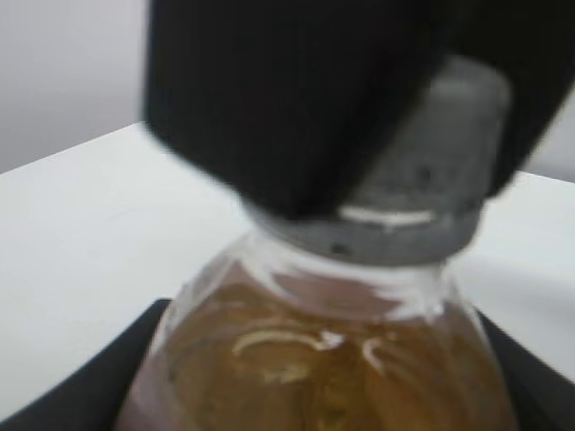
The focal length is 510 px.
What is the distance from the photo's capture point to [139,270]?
14.99 inches

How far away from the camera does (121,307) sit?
0.343 metres

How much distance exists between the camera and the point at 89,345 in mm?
310

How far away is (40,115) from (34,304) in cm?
38.0

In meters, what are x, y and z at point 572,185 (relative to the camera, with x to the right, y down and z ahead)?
(0.333, -0.035, 0.593)

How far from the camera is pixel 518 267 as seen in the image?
426 mm

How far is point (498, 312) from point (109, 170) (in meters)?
0.388

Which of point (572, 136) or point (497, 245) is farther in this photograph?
point (572, 136)

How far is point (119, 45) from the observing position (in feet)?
2.309

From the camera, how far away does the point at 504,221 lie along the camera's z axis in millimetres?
498

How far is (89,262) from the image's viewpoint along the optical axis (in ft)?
1.257

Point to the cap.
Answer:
(427, 193)

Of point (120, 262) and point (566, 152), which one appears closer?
point (120, 262)

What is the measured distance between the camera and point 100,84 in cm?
70.0

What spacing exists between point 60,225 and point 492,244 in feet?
1.215

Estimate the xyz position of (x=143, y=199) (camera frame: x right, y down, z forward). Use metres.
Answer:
(-0.134, -0.015, 0.477)

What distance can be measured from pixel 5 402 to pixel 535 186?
0.547m

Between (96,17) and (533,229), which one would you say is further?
(96,17)
